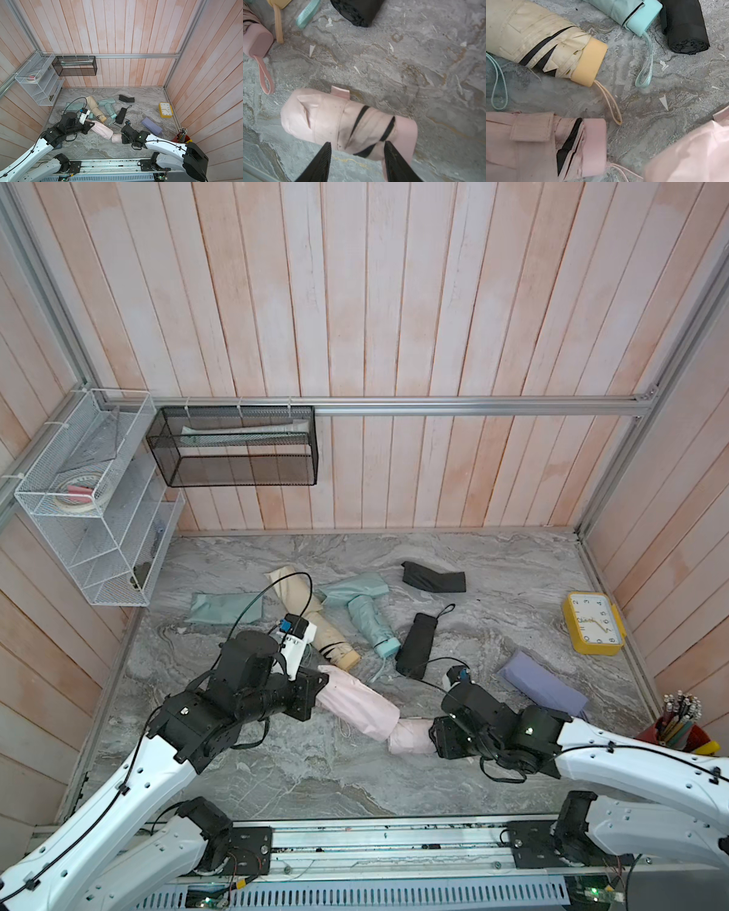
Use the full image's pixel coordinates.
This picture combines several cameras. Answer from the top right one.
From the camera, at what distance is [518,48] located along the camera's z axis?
0.273m

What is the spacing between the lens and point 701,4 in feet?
1.187

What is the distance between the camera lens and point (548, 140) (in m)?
0.251

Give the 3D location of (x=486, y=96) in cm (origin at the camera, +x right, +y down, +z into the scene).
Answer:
(-11.3, 0.3, 29.5)

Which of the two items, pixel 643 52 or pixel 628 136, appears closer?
pixel 628 136

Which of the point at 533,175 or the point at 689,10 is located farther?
the point at 689,10

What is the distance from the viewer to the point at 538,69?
30.6 cm

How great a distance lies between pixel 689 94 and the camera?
0.317 metres

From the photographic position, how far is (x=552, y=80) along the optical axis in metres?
0.304

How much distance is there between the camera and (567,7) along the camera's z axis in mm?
330

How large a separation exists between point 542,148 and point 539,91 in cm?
7.2

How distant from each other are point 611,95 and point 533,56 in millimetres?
85

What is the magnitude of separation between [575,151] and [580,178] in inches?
0.99

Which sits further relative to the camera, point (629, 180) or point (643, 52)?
point (643, 52)

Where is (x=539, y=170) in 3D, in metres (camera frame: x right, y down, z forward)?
(-0.054, 0.063, 0.247)

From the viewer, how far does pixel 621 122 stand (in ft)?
0.966

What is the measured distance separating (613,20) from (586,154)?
16.5 centimetres

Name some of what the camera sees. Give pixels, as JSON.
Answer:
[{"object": "pink sleeve", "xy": [719, 169]}]
